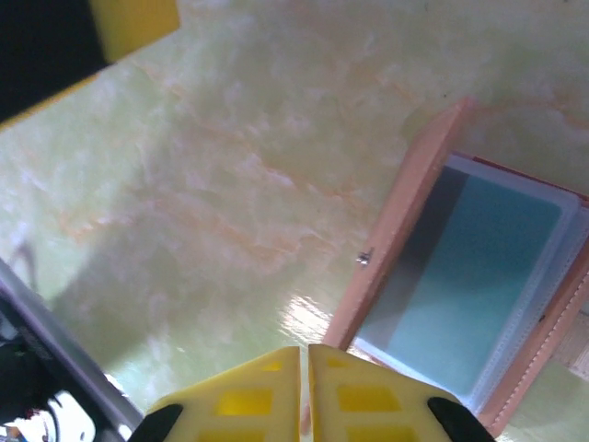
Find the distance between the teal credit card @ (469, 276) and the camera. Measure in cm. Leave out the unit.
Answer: 14.9
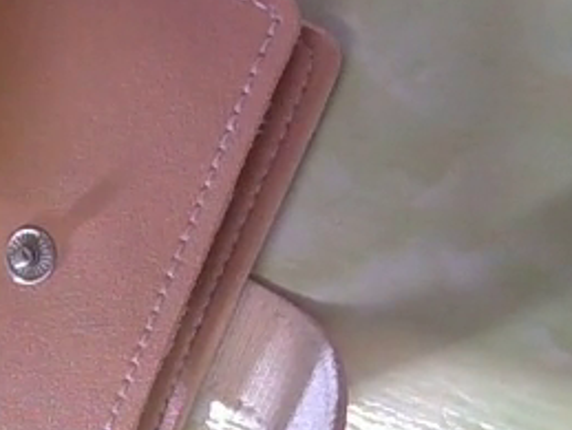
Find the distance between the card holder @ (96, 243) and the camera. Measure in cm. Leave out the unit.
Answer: 14.1
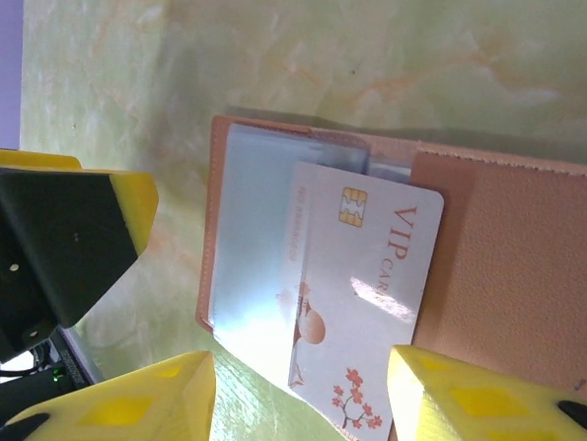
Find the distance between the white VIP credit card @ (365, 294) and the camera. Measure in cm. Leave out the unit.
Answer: 12.7
